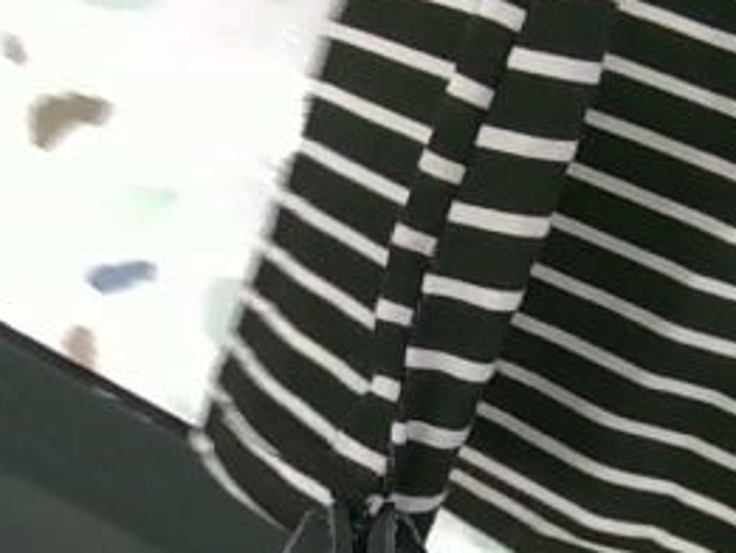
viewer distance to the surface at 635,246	7.8 in
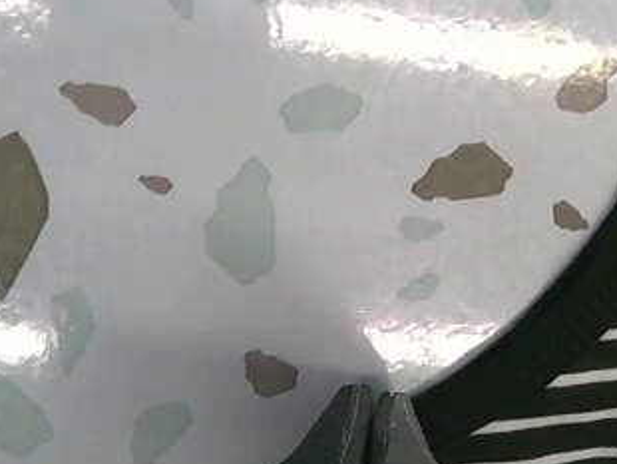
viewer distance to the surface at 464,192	5.7 in
